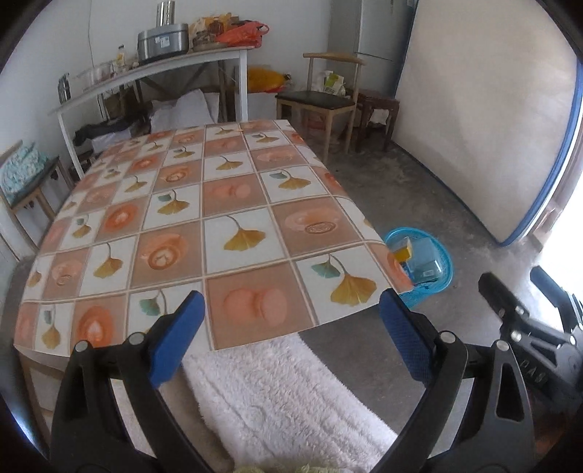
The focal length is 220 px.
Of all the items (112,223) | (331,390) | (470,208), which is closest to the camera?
(331,390)

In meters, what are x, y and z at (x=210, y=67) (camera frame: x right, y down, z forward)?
(-0.768, -1.522, 1.558)

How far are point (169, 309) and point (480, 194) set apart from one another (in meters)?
1.54

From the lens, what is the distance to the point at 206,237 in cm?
26.1

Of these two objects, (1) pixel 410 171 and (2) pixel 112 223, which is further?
(1) pixel 410 171

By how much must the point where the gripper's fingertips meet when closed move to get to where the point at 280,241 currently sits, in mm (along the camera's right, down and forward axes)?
(-15, -23, 131)

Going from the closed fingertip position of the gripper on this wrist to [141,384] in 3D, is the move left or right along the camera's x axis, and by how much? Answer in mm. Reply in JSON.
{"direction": "left", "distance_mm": 47}

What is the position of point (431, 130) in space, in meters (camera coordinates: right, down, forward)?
(1.005, -0.738, 1.279)

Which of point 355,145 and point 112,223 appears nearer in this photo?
point 112,223

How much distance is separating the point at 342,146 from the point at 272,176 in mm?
1373

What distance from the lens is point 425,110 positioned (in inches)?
50.45

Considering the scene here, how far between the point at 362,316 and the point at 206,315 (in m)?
0.61

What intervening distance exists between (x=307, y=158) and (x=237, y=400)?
0.41 meters

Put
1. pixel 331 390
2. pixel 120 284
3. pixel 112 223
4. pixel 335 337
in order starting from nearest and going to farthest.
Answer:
pixel 331 390 < pixel 120 284 < pixel 112 223 < pixel 335 337

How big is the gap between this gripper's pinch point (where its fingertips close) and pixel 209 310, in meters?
0.11

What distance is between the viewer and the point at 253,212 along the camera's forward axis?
11.68 inches

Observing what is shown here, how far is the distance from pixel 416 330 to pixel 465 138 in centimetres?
154.6

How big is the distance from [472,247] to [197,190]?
124.0cm

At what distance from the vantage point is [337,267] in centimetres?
23.5

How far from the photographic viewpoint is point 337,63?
1663 millimetres

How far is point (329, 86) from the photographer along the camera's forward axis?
1.72 metres

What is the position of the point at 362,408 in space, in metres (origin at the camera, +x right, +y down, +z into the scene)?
(0.064, 0.164, 0.151)

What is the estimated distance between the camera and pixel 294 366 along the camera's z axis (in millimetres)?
185

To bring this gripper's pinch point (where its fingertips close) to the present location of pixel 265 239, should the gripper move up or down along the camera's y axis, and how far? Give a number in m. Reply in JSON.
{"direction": "up", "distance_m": 0.025}

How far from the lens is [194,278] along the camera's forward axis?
8.59 inches

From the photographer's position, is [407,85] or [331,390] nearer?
[331,390]

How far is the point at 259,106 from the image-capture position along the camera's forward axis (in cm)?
166.5
